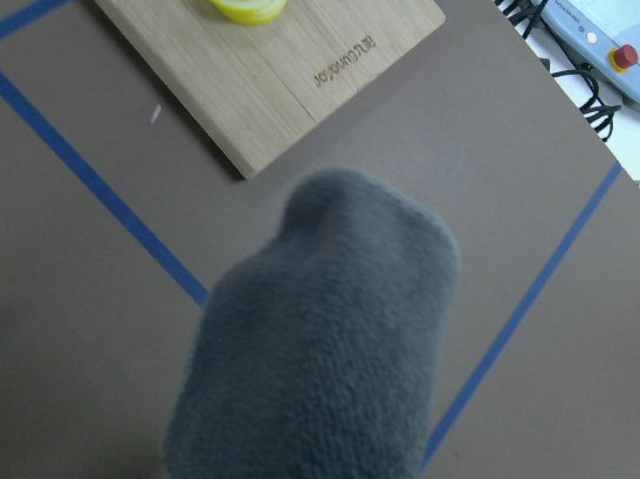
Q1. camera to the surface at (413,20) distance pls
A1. 0.445 meters

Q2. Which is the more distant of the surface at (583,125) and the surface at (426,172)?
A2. the surface at (583,125)

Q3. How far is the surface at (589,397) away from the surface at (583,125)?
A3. 0.256 meters

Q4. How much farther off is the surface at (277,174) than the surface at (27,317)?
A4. 0.083 meters

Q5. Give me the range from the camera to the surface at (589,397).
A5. 0.462 meters

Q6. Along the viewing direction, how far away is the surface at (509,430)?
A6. 0.419 meters

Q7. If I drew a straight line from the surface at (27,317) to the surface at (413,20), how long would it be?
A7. 0.360 meters

